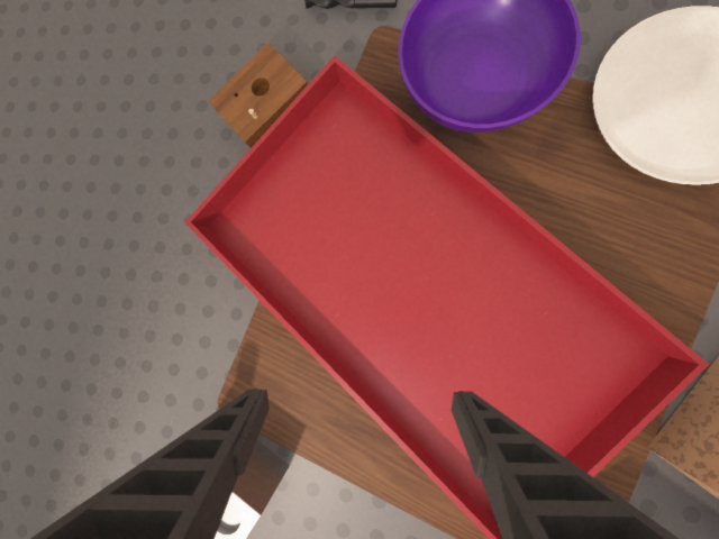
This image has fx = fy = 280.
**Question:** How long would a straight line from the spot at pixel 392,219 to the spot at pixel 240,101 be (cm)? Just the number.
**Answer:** 17.3

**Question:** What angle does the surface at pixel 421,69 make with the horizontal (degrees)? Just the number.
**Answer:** 37

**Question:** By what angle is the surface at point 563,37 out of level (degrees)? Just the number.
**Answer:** 68

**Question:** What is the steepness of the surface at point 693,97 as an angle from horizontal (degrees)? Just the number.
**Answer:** 0

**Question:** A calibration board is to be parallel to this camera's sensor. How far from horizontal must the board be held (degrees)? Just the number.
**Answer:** 8

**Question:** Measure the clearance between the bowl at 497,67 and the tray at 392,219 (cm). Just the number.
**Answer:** 0.9

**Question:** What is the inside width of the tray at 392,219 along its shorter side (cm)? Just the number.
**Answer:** 18.8

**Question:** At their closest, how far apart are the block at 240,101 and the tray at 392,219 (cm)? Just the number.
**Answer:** 0.4

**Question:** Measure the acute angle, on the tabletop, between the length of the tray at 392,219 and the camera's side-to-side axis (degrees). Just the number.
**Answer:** 44

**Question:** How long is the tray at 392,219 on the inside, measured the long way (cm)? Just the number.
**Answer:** 35.9

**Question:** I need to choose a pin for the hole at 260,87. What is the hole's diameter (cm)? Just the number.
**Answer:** 1.7

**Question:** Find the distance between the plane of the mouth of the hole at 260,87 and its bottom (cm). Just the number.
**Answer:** 1.0

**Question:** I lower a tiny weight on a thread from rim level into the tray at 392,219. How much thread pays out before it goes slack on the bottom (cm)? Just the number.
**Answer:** 2.3

